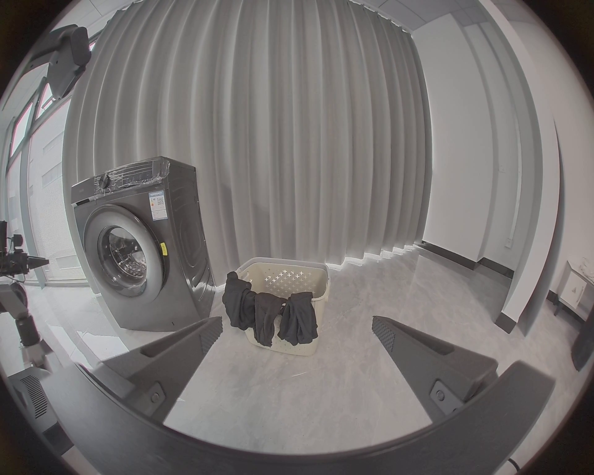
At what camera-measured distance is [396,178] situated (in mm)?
1290

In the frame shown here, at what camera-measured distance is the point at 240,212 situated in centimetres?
100.3

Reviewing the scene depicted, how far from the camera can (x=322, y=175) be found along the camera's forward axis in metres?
1.07

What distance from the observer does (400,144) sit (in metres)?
1.19

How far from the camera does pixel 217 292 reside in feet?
3.37

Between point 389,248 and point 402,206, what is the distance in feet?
1.46

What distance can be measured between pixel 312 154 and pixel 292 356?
118.9cm

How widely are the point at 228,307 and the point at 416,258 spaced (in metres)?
1.72

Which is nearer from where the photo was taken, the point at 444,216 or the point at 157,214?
the point at 157,214

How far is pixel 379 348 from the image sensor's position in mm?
601

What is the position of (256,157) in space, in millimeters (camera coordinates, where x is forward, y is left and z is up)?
(952, 261, 510)

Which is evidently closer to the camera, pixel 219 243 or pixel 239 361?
pixel 239 361

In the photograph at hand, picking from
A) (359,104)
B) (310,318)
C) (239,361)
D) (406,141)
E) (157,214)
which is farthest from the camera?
(406,141)

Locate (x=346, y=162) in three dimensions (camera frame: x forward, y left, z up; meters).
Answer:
(1.090, -0.356, 0.545)

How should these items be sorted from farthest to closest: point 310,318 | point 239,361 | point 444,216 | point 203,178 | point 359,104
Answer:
point 444,216 > point 359,104 > point 203,178 > point 239,361 > point 310,318

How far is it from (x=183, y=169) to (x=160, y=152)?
1.409 ft

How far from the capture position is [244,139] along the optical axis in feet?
2.97

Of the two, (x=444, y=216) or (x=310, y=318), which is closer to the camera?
(x=310, y=318)

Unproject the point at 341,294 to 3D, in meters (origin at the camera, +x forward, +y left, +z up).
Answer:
(1.017, -0.290, -0.380)

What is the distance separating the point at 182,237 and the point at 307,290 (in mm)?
627

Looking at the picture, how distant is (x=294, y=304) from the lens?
0.45 m

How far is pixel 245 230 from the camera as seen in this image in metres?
1.06

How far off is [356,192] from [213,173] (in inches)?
41.88
